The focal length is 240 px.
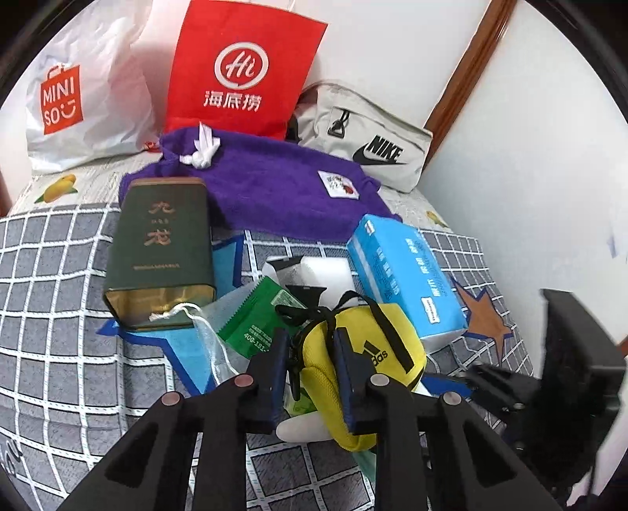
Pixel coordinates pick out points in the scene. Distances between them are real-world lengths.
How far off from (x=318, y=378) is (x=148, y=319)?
0.130 meters

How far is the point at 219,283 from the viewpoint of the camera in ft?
0.680

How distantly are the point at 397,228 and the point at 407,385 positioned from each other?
0.611 ft

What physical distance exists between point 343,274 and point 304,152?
11.00 inches

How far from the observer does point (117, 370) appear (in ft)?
0.401

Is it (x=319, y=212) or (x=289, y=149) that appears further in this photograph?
(x=289, y=149)

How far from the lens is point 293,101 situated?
34.1cm

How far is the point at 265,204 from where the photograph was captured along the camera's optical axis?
0.241m

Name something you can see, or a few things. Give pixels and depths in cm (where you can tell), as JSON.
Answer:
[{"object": "white foam block", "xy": [322, 275], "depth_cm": 21.5}, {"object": "red paper bag", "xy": [243, 67]}, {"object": "grey Nike bag", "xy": [365, 134], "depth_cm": 40.9}, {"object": "green sachet", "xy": [259, 315], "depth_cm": 15.7}, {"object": "checked bedspread", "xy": [59, 315]}, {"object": "white Miniso bag", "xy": [75, 94]}]

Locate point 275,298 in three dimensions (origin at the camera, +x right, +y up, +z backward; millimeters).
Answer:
(-24, -18, -165)

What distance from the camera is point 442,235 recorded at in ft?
1.384

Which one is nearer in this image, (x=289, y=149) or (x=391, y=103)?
(x=289, y=149)

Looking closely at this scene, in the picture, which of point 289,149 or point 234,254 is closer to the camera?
point 234,254

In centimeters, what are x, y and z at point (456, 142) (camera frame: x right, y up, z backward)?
(45.5, 40.3, -56.7)

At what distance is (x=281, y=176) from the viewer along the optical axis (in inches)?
14.00

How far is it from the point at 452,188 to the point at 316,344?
0.727 m

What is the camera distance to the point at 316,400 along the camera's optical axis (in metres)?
0.110

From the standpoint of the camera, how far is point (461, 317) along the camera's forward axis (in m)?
0.215
